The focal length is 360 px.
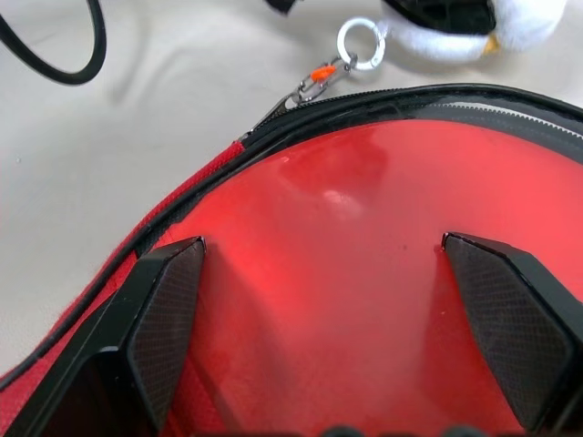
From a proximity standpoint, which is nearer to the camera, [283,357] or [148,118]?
[283,357]

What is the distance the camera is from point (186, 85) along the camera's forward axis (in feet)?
0.534

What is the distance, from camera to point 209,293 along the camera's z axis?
0.322 ft

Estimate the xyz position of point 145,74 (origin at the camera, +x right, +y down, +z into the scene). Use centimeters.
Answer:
(-6.6, -6.8, 16.8)

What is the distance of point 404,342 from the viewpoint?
0.296ft

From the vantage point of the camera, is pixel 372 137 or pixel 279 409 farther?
pixel 372 137

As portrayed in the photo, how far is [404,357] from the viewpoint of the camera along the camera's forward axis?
8.8cm

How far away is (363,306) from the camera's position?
9.6 cm

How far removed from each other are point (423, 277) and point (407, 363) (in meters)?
0.024

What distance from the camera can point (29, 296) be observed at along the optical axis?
112 mm

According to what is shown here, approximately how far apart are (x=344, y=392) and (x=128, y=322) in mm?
53

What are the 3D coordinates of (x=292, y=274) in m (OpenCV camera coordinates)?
(0.002, 0.016, 0.101)

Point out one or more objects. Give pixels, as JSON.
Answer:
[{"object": "key ring", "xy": [359, 44]}]

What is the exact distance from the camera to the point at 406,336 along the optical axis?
91 mm

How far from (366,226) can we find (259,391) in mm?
54

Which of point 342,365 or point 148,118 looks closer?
point 342,365

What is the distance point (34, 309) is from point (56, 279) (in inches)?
0.42

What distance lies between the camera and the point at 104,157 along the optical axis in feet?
0.470
